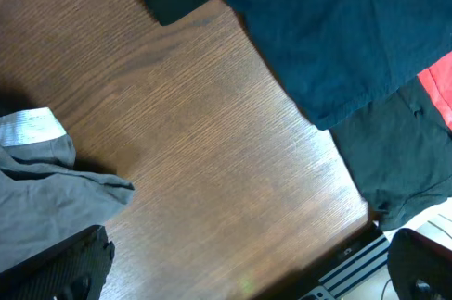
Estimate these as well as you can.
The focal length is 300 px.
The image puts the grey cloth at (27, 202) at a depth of 0.255 m.
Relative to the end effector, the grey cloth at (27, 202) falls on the left.
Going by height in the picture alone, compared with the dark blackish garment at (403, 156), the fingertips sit lower.
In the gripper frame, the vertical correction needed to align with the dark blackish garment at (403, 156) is 0.094 m down.
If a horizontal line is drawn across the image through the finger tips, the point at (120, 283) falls below it.
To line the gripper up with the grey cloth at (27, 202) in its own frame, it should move 0.190 m left and 0.089 m down.
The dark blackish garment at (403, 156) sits 0.301 m from the gripper's fingertips.
